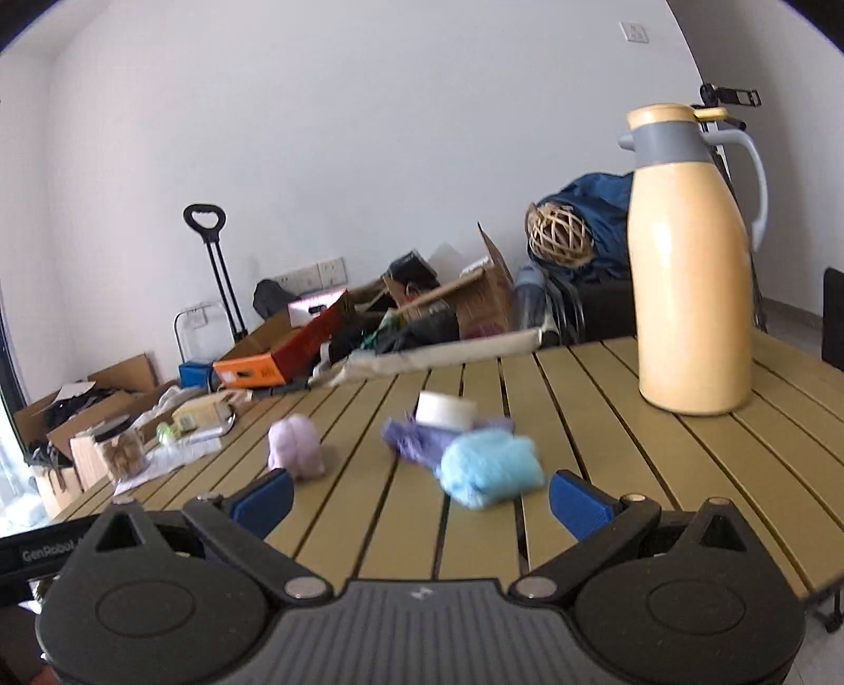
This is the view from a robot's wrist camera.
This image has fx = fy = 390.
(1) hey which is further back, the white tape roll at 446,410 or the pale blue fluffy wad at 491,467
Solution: The white tape roll is the more distant one.
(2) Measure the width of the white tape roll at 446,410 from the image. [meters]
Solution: Just about 0.034 meters.
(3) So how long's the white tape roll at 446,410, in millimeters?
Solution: That's around 62 millimeters.
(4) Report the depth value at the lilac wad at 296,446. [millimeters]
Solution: I'd say 388 millimeters.
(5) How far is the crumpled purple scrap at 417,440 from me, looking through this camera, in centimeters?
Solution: Estimated at 39.9 centimeters.
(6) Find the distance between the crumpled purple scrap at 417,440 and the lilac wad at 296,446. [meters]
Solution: Around 0.126 meters.
